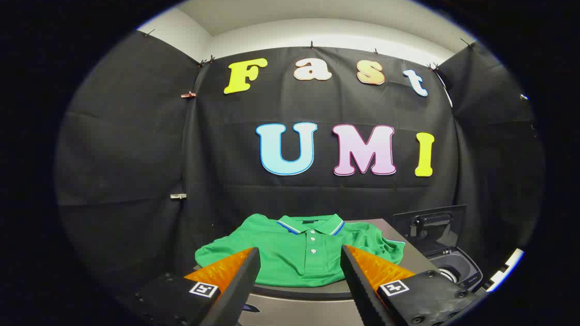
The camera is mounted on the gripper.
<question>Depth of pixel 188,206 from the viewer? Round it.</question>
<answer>0.87 metres</answer>
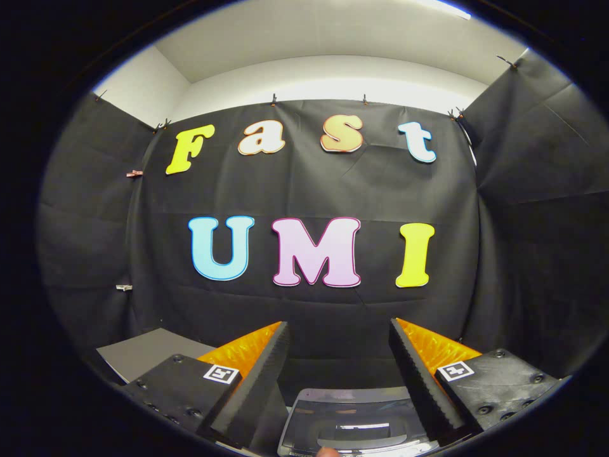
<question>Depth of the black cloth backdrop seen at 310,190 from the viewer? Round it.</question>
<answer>0.85 metres</answer>
